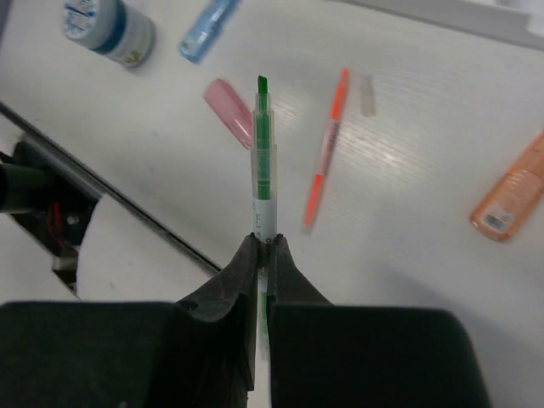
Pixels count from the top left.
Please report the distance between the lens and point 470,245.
0.238 meters
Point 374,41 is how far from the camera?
0.273 meters
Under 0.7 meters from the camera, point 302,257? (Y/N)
Y
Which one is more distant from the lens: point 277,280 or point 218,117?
point 218,117
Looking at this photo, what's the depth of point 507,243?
0.228 meters
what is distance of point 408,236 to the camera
0.257 meters
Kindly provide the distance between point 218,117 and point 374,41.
0.163 meters
